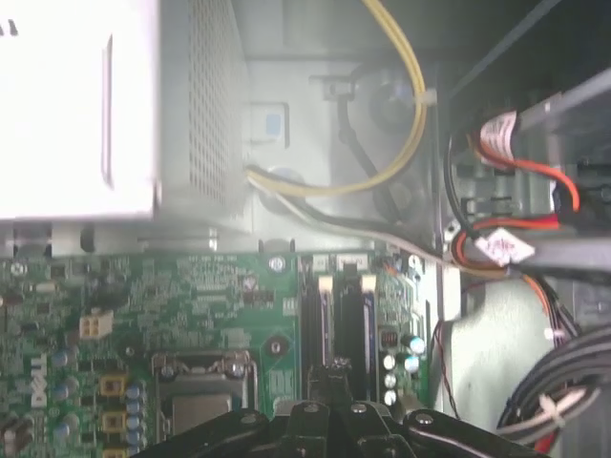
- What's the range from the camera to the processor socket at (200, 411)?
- Maybe 19.0 cm.
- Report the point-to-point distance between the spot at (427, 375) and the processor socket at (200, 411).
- It comes to 11.9 cm.
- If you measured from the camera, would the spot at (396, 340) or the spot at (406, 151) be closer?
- The spot at (406, 151), it seems.
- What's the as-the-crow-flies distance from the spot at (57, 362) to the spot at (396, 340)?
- About 17.3 cm, straight-line.
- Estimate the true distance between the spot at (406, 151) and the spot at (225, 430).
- Roughly 11.8 cm in a straight line.
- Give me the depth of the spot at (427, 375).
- Somewhere near 20.0 cm.
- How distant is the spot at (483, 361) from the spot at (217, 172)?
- My estimate is 19.1 cm.
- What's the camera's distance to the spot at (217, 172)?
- Approximately 10.8 cm.
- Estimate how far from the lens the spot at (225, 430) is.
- That's 9.5 cm.
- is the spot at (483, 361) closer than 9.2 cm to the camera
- no
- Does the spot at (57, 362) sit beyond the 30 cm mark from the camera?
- no
